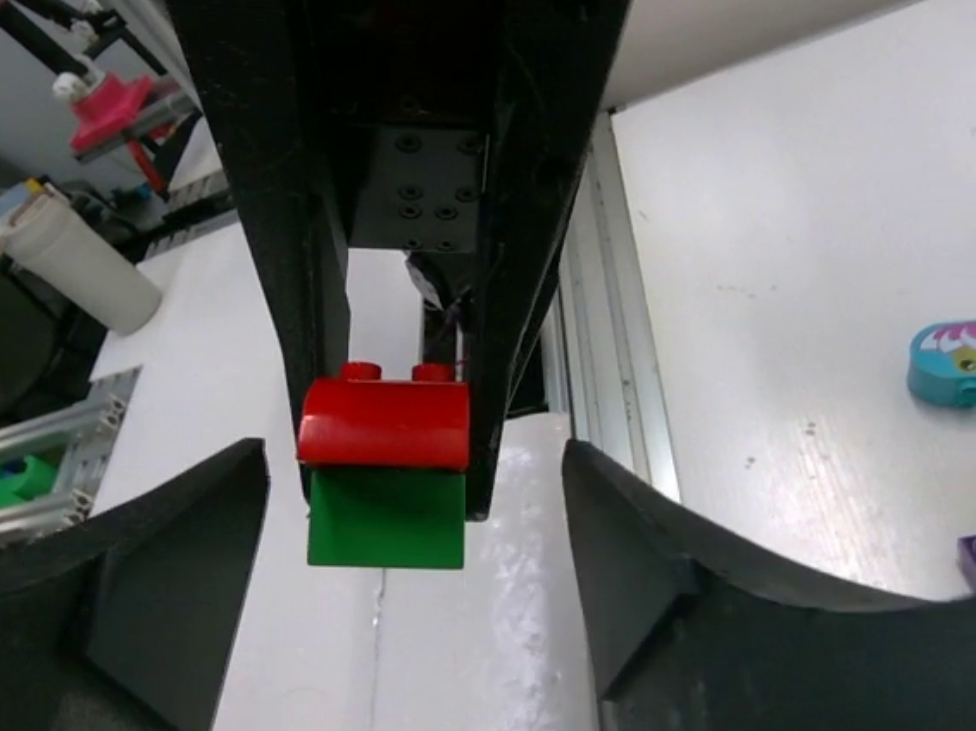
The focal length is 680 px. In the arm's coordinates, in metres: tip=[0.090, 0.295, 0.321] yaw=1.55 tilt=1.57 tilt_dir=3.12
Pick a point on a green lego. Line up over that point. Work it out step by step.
Green lego: pixel (387, 519)
Spot straight below the gripper: (412, 454)
Error right in the image ≈ -0.003 m
Error up in the image ≈ -0.017 m
Image right, in the arm's axes = (cos(yaw), sin(yaw)) = (cos(1.55), sin(1.55)) = (0.021, 1.000)
Image up, in the arm's axes = (-sin(yaw), cos(yaw)) = (-1.000, 0.021)
Move = error right × image right + error up × image up = -0.003 × (0.021, 1.000) + (-0.017) × (-1.000, 0.021) = (0.017, -0.003) m
Goal = tip + move = (0.090, 0.295) + (0.017, -0.003) = (0.107, 0.292) m
Distance to move = √(0.017² + (-0.003)²) = 0.017 m
Lined up before the move (within 0.02 m)? 0.017 < 0.02, so yes
